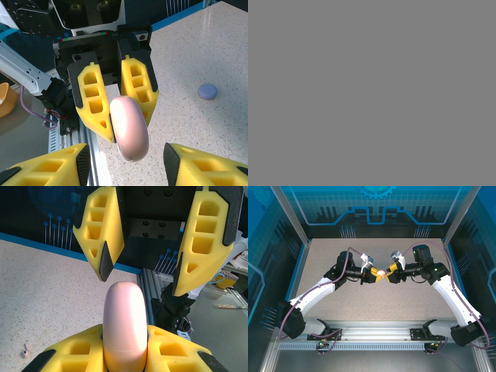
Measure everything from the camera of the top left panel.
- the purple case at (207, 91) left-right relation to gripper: Right
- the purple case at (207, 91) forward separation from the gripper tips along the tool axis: 32.0cm
